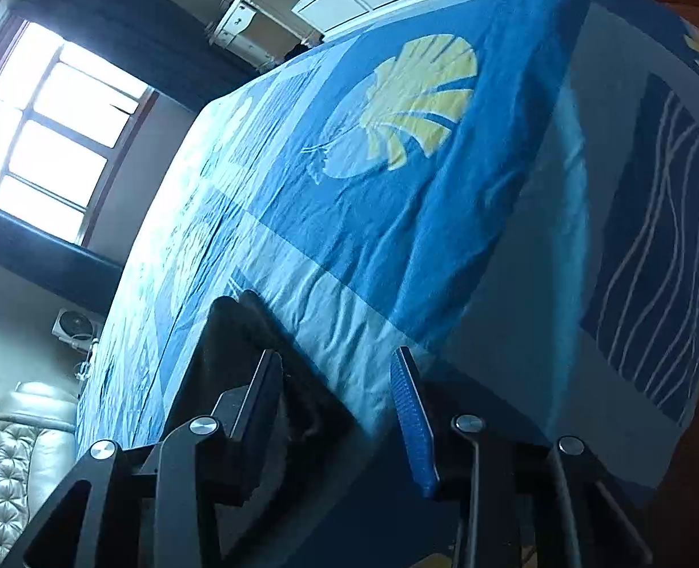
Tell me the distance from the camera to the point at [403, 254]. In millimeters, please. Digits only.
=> 155
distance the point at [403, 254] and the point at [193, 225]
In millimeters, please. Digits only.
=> 407
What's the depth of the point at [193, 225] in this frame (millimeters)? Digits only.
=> 468
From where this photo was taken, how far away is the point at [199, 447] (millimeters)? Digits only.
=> 68
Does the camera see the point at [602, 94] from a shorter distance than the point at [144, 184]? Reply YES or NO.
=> YES
